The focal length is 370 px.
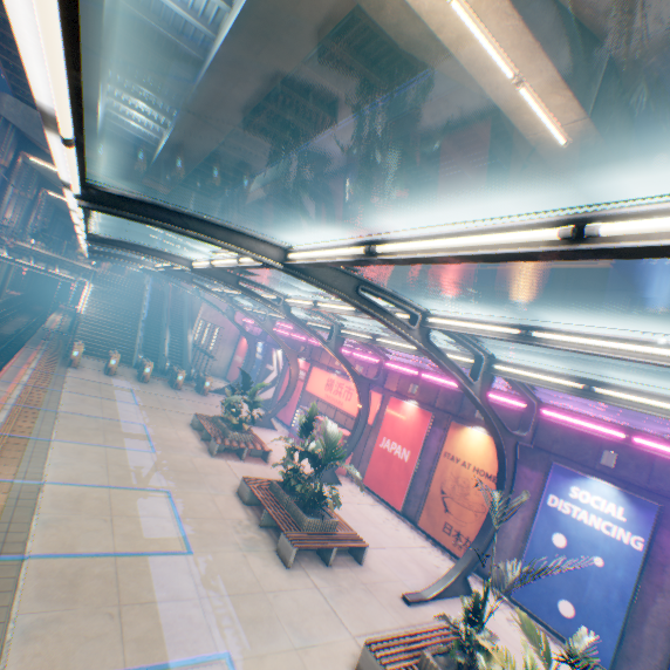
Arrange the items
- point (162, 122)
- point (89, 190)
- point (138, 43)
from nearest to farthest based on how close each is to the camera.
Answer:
1. point (89, 190)
2. point (138, 43)
3. point (162, 122)

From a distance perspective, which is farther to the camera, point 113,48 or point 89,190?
point 113,48

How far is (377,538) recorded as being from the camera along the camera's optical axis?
1296 centimetres

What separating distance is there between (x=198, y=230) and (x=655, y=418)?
12.3m

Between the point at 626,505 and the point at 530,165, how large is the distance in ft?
33.9

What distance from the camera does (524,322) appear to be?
119 feet

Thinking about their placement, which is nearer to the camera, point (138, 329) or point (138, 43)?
point (138, 43)

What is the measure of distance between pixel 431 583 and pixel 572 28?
1371cm

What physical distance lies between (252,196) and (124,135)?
9869 mm

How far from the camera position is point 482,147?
15.7m

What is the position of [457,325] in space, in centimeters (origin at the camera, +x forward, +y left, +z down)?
(772, -247, -19)

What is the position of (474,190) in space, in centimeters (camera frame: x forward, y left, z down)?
(1690, -615, -638)

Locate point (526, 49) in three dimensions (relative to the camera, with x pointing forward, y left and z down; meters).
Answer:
(7.57, -3.74, -5.58)

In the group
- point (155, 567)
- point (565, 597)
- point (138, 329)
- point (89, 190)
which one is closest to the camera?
point (89, 190)

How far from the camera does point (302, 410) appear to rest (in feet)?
72.4

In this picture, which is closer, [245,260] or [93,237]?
[245,260]

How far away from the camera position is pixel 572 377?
27.9ft

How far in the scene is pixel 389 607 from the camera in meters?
9.31

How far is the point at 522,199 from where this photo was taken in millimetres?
15373

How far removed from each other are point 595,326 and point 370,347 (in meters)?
24.3

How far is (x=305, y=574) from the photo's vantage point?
943 cm

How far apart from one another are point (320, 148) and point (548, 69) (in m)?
17.2

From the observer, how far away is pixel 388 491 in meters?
16.4
